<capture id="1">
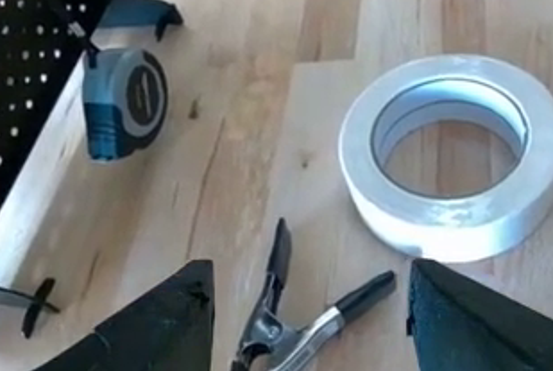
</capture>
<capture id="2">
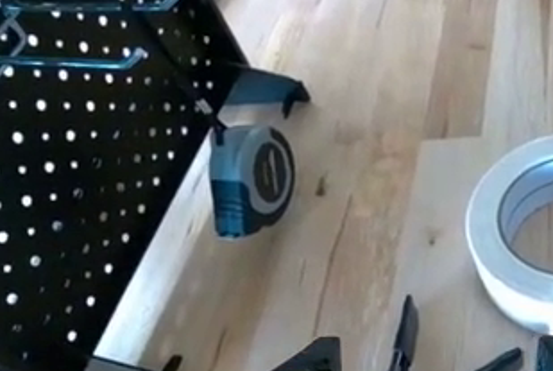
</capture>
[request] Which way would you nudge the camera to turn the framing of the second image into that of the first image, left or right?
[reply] right
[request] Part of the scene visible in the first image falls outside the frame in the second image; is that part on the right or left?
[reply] right
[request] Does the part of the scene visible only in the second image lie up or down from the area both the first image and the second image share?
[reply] up
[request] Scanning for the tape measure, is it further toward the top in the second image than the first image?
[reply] no
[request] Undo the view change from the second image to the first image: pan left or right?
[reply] left
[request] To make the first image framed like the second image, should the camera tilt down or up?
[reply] up
